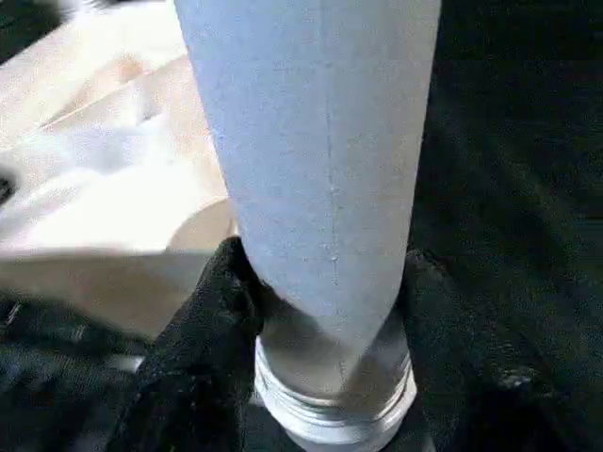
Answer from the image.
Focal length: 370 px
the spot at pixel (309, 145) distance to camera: 0.060 m
